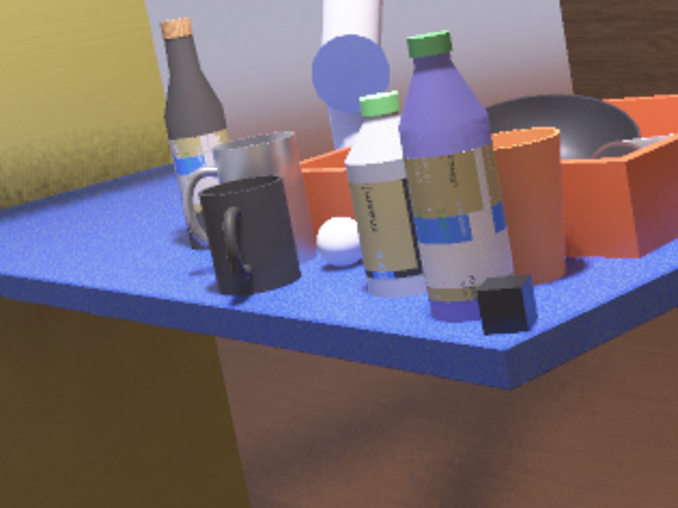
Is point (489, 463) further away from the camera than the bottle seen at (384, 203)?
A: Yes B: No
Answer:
A
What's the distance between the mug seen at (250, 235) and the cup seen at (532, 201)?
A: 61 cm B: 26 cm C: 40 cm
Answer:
B
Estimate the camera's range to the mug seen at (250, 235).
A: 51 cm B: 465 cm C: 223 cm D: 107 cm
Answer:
D
